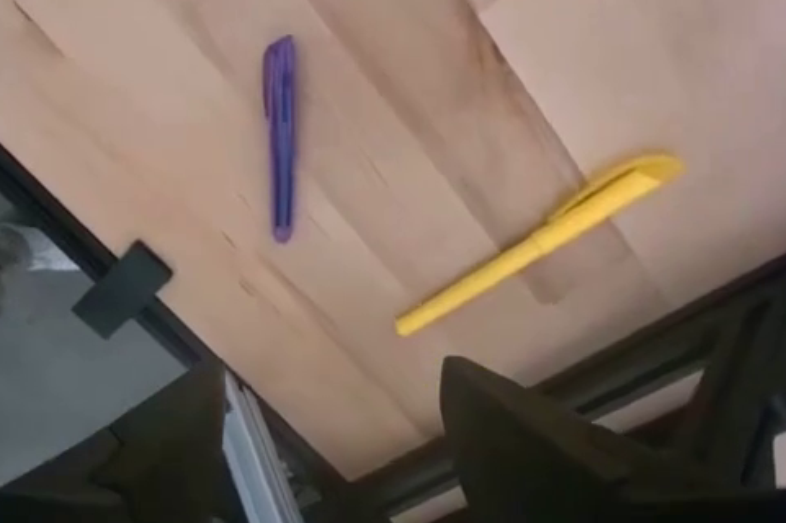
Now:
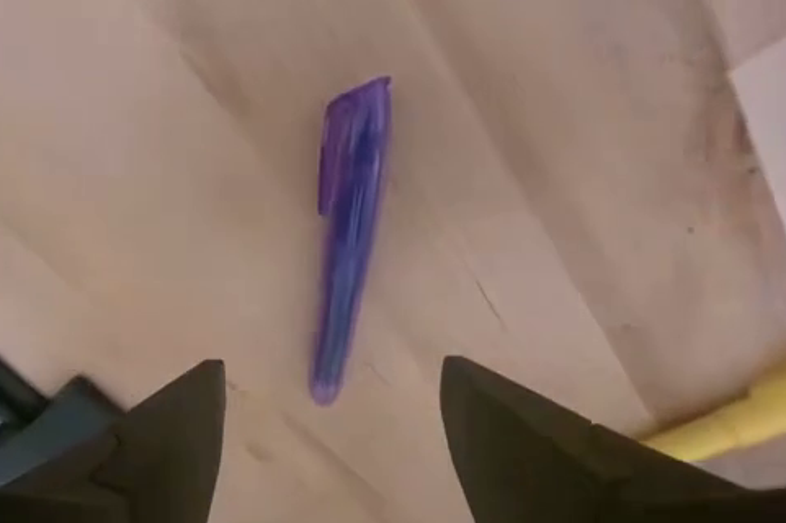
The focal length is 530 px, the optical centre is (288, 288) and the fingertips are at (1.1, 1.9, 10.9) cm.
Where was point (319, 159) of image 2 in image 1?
[262, 84]
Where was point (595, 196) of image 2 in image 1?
[424, 96]
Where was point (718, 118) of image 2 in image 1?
[480, 41]
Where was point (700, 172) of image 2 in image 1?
[479, 76]
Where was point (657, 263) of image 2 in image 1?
[470, 135]
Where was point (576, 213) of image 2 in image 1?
[415, 107]
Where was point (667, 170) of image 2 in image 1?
[460, 76]
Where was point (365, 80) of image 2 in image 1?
[279, 37]
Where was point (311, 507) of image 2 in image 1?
[286, 331]
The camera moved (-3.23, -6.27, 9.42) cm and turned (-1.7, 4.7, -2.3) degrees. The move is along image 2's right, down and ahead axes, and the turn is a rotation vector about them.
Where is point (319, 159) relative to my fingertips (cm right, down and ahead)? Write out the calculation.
In image 1: (262, 84)
Lens distortion: small
Corrected for the turn = (262, 84) rotated by (1.7, -4.7, 2.3) degrees = (226, 62)
Parallax in y = 62 - 159 = -97 px
Pixels from centre = 62 - 288 = -226 px
Depth = (focal length * move down - pixels from centre * move ahead) / parallax = (530 * (-6.27) - (-226) * 9.42) / (-97) = (-3323.1 - (-2128.92)) / (-97) = -1194.18 / (-97) = 12.3 cm
Right of the camera = (x - centre x) * depth / focal length = (319 - 288) * 12.3 / 530 = 0.7 cm
Down from the camera = (y - centre y) * depth / focal length = (159 - 288) * 12.3 / 530 = -3.0 cm
Offset = (right, down, depth) - fingertips = (0.7, -3.0, 12.3) - (1.1, 1.9, 10.9) = (-0.4, -4.9, 1.4) cm
Between the fingers? no
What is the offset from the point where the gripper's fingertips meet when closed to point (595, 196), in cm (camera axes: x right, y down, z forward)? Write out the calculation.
In image 1: (424, 96)
Lens distortion: small
Corrected for the turn = (424, 96) rotated by (1.7, -4.7, 2.3) degrees = (388, 86)
Parallax in x = 388 - 595 = -207 px
Pixels from centre = 388 - 288 = 100 px
Depth = (focal length * move right - pixels from centre * move ahead) / parallax = (530 * (-3.23) - 100 * 9.42) / (-207) = (-1711.9 - 942) / (-207) = -2653.9 / (-207) = 12.8 cm
Right of the camera = (x - centre x) * depth / focal length = (595 - 288) * 12.8 / 530 = 7.4 cm
Down from the camera = (y - centre y) * depth / focal length = (196 - 288) * 12.8 / 530 = -2.2 cm
Offset = (right, down, depth) - fingertips = (7.4, -2.2, 12.8) - (1.1, 1.9, 10.9) = (6.3, -4.1, 1.9) cm
Between the fingers? no
